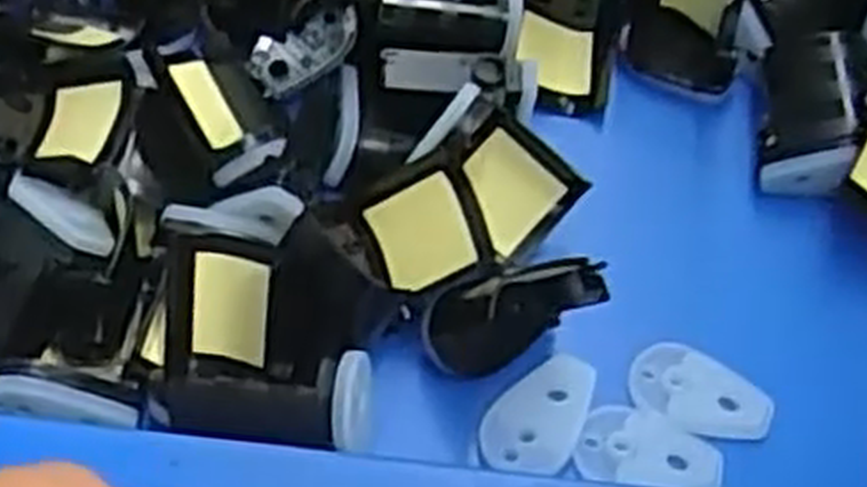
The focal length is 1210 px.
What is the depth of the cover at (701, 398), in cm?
30.1
